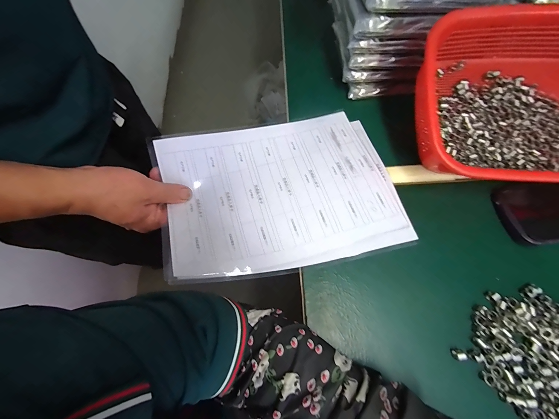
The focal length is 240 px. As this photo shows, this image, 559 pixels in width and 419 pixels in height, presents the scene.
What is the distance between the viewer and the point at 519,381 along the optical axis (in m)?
0.24

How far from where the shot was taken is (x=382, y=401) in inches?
7.54

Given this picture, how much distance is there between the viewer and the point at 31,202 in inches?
8.56

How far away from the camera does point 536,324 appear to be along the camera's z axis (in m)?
0.26

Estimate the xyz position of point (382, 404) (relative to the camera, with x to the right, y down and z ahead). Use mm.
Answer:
(82, 154, 190)

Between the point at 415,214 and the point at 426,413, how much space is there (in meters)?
0.27

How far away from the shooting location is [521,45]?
0.33m

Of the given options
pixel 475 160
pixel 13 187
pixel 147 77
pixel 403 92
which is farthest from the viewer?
pixel 147 77

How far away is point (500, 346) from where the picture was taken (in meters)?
0.25

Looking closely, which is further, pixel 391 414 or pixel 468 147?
pixel 468 147

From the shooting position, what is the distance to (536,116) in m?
0.33

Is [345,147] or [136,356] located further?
[345,147]

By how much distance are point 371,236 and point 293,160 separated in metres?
0.15

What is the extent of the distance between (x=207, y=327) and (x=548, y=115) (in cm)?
50.1

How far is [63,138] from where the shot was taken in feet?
1.00

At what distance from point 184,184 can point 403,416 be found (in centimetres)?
32.6

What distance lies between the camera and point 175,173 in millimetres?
325

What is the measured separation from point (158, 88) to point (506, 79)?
5.430ft

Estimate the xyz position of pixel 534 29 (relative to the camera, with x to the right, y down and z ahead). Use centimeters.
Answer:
(33.2, -23.5, 31.3)

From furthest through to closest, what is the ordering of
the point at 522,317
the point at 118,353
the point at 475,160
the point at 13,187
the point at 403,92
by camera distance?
the point at 403,92 > the point at 475,160 > the point at 522,317 > the point at 13,187 > the point at 118,353

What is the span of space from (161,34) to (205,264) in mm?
1668

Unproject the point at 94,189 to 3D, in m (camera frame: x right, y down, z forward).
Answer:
(-0.188, -0.021, 0.245)

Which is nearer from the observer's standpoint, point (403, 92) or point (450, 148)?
point (450, 148)
